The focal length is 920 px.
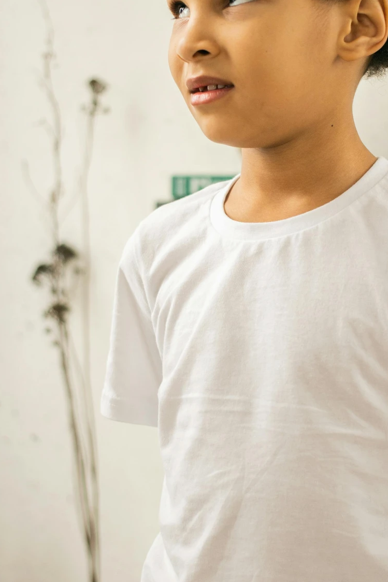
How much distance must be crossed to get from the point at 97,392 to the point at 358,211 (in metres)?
1.26

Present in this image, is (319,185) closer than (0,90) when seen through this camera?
Yes

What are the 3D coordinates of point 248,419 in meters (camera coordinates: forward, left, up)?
(0.79, -0.05, -0.11)

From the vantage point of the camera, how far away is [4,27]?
6.47ft

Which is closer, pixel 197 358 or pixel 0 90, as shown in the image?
pixel 197 358

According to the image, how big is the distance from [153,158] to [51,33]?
36 centimetres

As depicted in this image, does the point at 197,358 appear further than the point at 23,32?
No

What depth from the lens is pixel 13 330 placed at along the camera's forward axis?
2029 mm

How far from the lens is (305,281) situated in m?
0.79

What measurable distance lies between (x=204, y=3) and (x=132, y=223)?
3.82ft

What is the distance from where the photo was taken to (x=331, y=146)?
2.68 ft

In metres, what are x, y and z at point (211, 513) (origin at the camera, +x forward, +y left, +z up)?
(0.80, -0.02, -0.19)

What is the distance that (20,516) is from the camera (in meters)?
2.06

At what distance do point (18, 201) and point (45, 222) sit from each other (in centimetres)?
8

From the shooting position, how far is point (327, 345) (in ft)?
2.50

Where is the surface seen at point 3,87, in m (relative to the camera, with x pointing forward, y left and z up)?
(1.99, 0.41, 0.44)

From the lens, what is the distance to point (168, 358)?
871mm

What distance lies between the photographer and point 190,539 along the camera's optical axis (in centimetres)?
82

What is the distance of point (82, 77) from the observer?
1917 mm

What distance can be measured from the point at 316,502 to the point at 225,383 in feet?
0.42

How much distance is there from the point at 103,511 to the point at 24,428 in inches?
9.9
